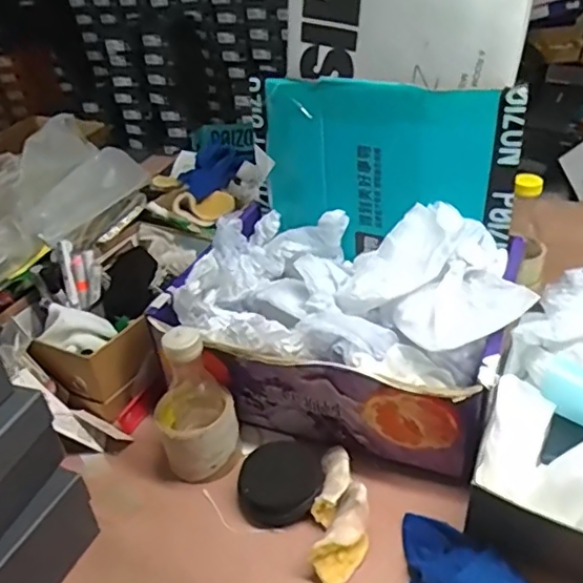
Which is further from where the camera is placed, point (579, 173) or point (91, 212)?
point (579, 173)

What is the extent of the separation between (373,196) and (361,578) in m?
0.481

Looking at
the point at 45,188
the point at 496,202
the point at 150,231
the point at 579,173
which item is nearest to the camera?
the point at 496,202

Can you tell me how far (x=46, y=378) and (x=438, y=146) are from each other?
572 mm

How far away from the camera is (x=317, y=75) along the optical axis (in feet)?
2.621

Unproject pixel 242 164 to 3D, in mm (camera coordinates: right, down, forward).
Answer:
(-91, -233, 1124)

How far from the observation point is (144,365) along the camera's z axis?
796 mm

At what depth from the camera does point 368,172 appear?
32.52 inches

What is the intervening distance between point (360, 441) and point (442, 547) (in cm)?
14.5

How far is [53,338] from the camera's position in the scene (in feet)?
2.568

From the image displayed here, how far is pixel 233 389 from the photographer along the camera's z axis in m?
0.725

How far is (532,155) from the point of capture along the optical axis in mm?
2304

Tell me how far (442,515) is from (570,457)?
0.160m

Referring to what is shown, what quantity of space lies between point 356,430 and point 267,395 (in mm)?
111

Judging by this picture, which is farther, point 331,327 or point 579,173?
point 579,173

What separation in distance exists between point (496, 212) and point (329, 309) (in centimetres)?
27.1

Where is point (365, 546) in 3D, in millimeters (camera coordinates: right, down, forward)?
(74, 256, 615)

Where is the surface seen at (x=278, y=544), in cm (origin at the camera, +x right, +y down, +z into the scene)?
(-1.3, 26.3, 63.7)

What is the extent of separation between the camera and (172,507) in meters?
0.679

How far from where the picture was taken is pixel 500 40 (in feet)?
2.199

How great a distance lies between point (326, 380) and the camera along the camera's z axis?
660mm

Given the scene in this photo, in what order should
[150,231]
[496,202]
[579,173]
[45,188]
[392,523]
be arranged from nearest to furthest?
[392,523] < [496,202] < [45,188] < [150,231] < [579,173]

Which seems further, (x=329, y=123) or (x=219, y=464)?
(x=329, y=123)
